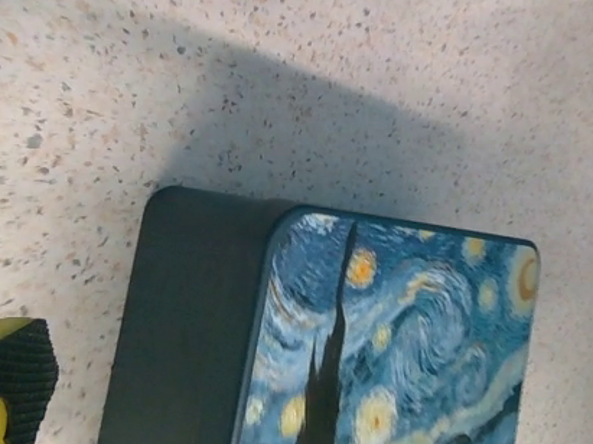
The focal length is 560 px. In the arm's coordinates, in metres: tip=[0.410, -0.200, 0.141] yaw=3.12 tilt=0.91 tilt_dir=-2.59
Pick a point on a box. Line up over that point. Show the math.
Box: pixel (383, 352)
Spot straight below the gripper: (40, 240)
Gap right in the image ≈ 0.081 m
Gap up in the image ≈ -0.038 m
Image right, in the arm's axes = (cos(yaw), sin(yaw)) = (cos(3.12), sin(3.12)) = (-1.000, 0.022)
Image up, in the arm's axes = (-sin(yaw), cos(yaw)) = (-0.022, -1.000)
Move = gap right * image right + gap up * image up = 0.081 * (-1.000, 0.022) + (-0.038) * (-0.022, -1.000) = (-0.080, 0.040) m
Goal = tip + move = (0.410, -0.200) + (-0.080, 0.040) = (0.330, -0.160) m
Distance to move = sqrt((-0.080)^2 + 0.040^2) = 0.089 m
Lined up to begin with (within 0.02 m)? 0.089 >= 0.02, so no
